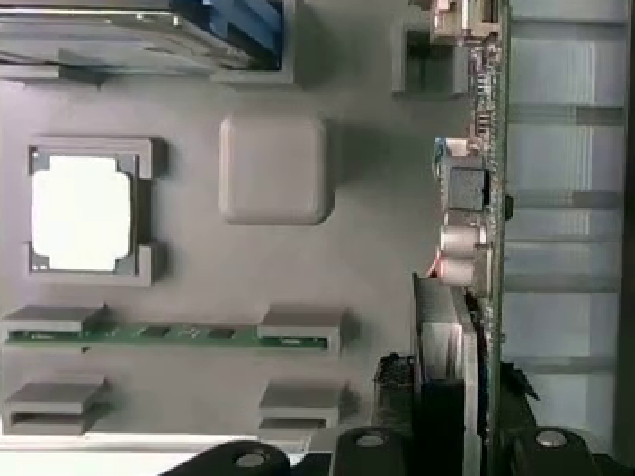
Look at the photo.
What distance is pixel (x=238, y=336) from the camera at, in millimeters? 323 mm
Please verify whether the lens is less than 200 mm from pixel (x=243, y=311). nope
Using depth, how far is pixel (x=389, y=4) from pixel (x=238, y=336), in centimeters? 16.2 cm
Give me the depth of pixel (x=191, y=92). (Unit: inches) 12.8 in
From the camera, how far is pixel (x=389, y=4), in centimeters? 31.0 cm
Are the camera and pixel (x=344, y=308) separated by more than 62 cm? nope
